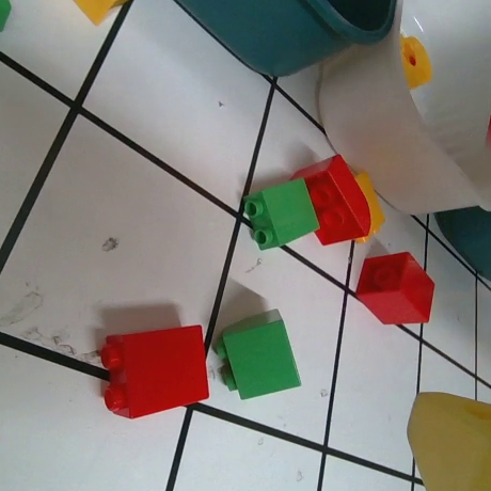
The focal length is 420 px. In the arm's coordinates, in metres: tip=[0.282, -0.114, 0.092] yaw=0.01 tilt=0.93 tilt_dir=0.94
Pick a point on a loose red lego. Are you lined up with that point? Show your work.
Loose red lego: at (157, 368)
Spot straight below the gripper: (60, 390)
Error right in the image: about 0.032 m
Error up in the image: about 0.008 m
Image right, in the arm's axes = (cos(yaw), sin(yaw)) = (cos(0.01), sin(0.01)) = (1.000, 0.010)
Image up, in the arm's axes = (-sin(yaw), cos(yaw)) = (-0.010, 1.000)
Move = error right * image right + error up * image up = 0.032 * (1.000, 0.010) + 0.008 * (-0.010, 1.000) = (0.032, 0.008) m
New position = tip + move = (0.282, -0.114) + (0.032, 0.008) = (0.314, -0.106) m
Distance to move = sqrt(0.032^2 + 0.008^2) = 0.033 m
Lined up (within 0.02 m)? 0.033 >= 0.02, so no
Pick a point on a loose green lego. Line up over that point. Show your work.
Loose green lego: at (260, 355)
Spot straight below the gripper: (60, 390)
Error right in the image: about 0.082 m
Error up in the image: about 0.013 m
Image right, in the arm's axes = (cos(yaw), sin(yaw)) = (cos(0.01), sin(0.01)) = (1.000, 0.010)
Image up, in the arm's axes = (-sin(yaw), cos(yaw)) = (-0.010, 1.000)
Move = error right * image right + error up * image up = 0.082 * (1.000, 0.010) + 0.013 * (-0.010, 1.000) = (0.082, 0.014) m
New position = tip + move = (0.282, -0.114) + (0.082, 0.014) = (0.364, -0.100) m
Distance to move = sqrt(0.082^2 + 0.014^2) = 0.083 m
Lined up before the move (within 0.02 m)? 0.083 >= 0.02, so no
